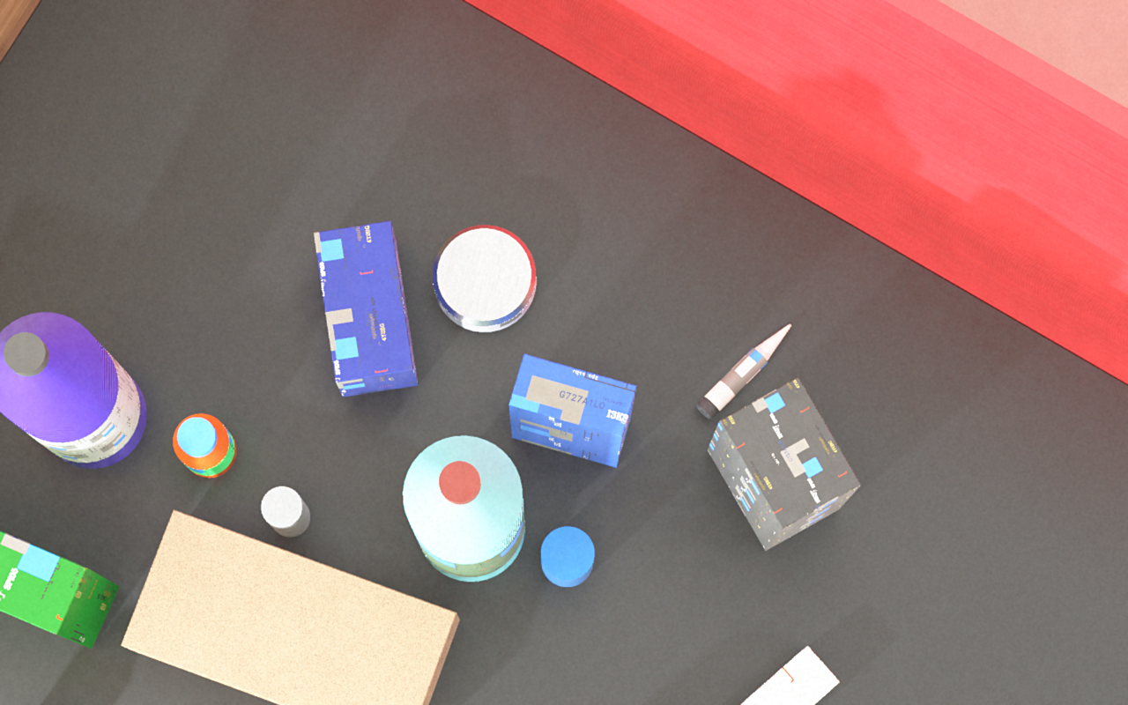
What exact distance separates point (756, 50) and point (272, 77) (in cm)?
40.7

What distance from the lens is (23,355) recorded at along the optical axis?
6.644 ft

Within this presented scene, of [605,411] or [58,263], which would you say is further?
[58,263]

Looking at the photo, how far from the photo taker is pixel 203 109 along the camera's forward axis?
237.6cm

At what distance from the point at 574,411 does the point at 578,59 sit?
24.62 inches

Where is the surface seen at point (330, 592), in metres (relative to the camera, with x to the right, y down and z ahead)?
(-0.184, 0.189, 2.227)

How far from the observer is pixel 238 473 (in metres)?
2.325

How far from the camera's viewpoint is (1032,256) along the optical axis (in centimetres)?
244.5

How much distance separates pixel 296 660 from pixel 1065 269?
74.1cm

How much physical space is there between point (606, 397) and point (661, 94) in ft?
1.834

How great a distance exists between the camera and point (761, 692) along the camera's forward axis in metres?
2.261

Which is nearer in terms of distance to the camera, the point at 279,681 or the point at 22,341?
the point at 22,341

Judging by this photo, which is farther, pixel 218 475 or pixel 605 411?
pixel 218 475

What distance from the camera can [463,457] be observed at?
205.2cm

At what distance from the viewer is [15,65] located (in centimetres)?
238.1

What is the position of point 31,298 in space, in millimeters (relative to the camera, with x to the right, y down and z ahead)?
(-442, -45, 2348)

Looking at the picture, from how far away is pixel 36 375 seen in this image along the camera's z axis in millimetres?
2040
